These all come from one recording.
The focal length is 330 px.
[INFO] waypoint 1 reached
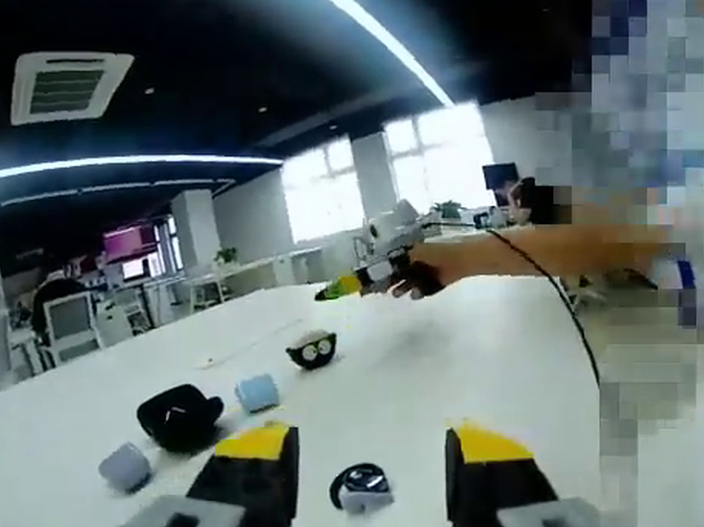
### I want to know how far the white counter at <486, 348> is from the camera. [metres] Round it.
0.4

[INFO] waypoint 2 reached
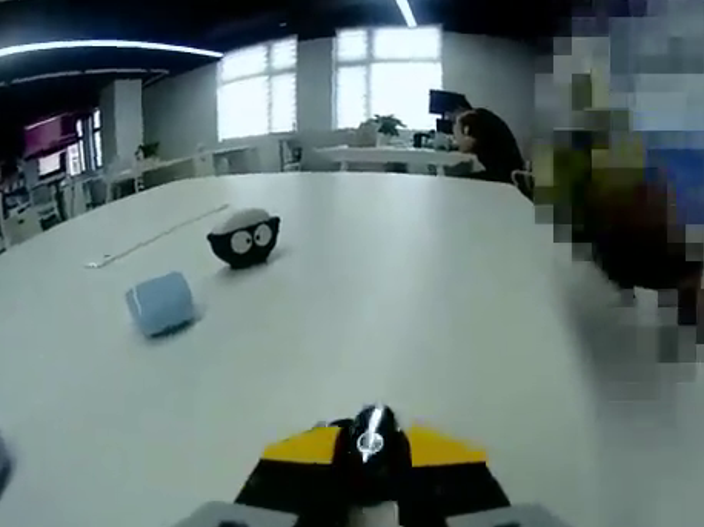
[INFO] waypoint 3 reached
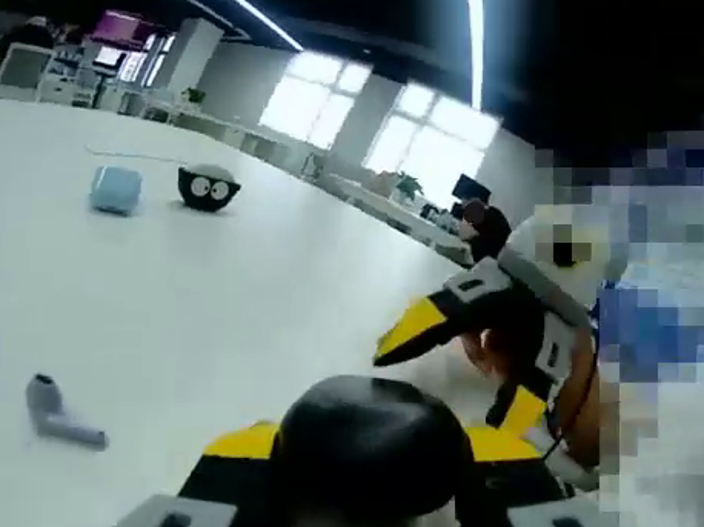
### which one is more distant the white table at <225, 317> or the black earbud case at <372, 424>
white table

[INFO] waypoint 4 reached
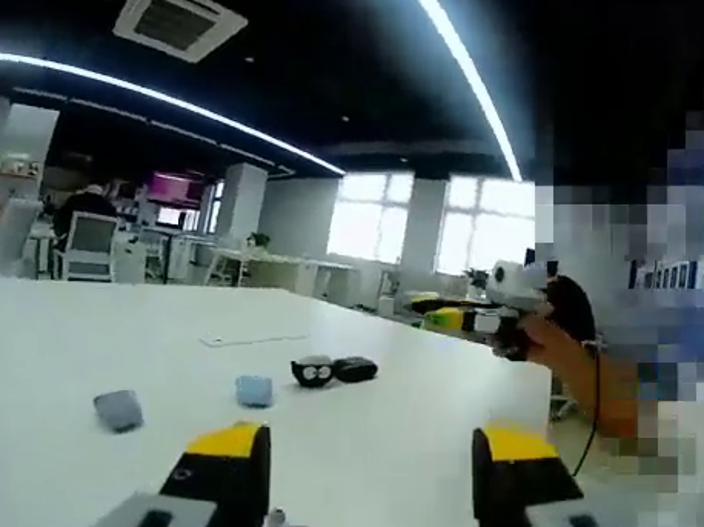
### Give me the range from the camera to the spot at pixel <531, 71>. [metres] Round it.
2.1

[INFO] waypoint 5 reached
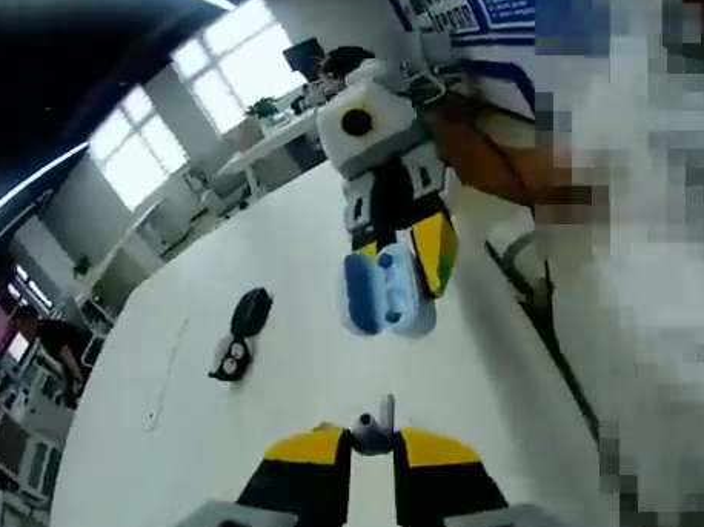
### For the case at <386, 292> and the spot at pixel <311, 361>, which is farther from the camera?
spot at pixel <311, 361>

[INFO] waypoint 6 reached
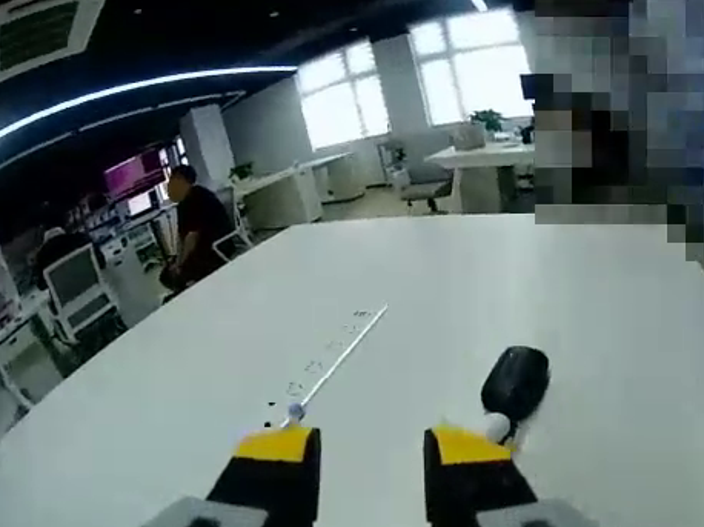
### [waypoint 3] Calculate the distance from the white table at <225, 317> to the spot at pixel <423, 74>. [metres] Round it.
5.0

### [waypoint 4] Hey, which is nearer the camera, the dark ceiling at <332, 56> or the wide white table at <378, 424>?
wide white table

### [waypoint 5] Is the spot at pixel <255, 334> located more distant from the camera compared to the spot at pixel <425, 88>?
no

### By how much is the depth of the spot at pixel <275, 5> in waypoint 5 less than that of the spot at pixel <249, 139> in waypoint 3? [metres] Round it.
1.1

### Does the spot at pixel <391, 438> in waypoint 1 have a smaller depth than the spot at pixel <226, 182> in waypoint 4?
yes

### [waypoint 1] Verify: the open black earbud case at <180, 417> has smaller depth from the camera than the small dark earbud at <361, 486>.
no

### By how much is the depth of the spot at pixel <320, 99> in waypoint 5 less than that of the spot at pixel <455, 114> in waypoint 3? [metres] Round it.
2.0

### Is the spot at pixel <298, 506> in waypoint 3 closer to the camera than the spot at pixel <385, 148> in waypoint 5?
yes

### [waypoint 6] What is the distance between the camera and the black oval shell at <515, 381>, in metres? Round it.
0.3

